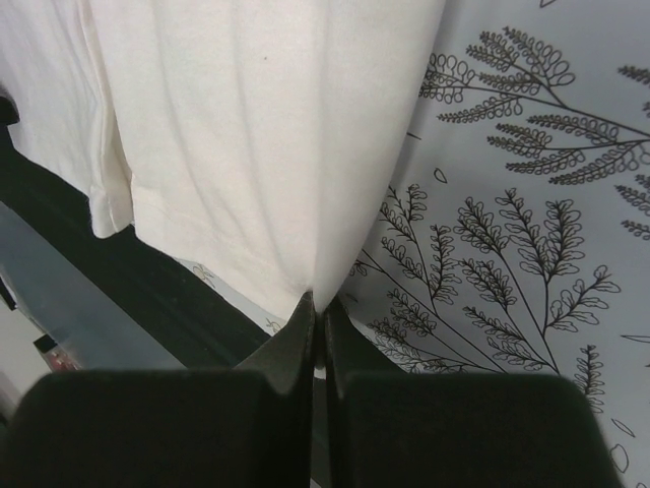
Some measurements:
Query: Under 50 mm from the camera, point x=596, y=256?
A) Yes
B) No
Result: B
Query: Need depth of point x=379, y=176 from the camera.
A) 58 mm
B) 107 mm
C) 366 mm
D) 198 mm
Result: B
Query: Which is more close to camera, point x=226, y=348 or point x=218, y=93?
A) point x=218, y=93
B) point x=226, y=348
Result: A
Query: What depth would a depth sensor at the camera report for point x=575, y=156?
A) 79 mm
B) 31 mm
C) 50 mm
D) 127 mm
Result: A
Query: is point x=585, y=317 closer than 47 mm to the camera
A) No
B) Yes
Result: A
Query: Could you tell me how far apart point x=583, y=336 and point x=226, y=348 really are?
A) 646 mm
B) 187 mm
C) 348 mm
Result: B
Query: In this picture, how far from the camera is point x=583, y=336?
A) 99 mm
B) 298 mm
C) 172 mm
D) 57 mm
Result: A
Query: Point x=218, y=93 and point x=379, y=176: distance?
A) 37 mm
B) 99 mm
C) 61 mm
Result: C
